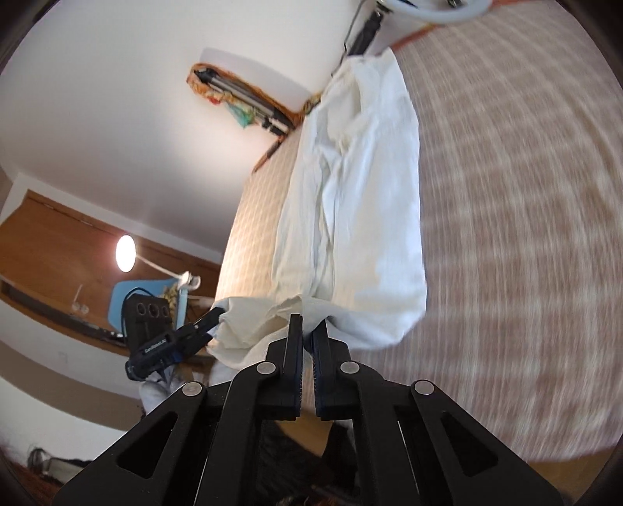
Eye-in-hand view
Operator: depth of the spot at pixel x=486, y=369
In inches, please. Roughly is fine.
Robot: 4 inches
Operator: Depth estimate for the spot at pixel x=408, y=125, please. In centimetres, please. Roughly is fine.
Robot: 23 centimetres
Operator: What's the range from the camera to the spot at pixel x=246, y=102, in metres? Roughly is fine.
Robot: 0.51 metres
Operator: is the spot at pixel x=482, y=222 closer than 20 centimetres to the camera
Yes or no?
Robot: yes
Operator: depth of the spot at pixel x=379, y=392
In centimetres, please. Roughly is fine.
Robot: 7 centimetres
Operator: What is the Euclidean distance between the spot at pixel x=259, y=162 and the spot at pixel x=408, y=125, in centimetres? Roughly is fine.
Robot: 62 centimetres
